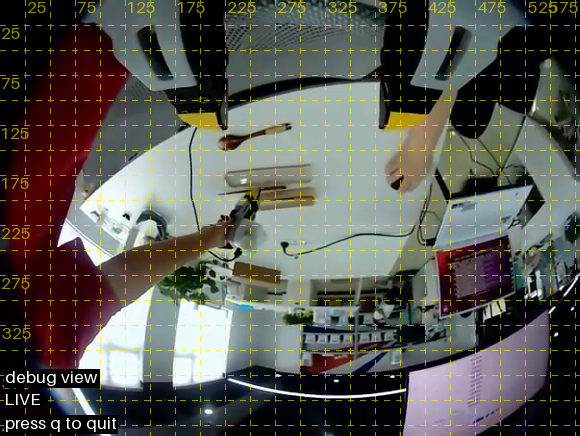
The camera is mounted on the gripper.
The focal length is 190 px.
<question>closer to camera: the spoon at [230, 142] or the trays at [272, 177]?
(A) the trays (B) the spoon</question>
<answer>B</answer>
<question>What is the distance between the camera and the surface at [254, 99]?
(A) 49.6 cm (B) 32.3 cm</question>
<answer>B</answer>
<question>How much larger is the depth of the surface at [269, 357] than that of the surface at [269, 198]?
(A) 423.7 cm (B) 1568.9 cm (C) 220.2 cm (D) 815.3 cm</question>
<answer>A</answer>
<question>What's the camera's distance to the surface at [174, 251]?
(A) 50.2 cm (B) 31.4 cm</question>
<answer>B</answer>
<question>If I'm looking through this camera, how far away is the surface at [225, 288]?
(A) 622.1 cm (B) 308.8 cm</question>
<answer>B</answer>
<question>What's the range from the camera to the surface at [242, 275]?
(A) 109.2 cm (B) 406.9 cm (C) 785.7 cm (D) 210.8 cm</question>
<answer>A</answer>
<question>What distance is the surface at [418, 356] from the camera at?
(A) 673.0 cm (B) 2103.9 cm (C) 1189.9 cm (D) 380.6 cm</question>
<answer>D</answer>
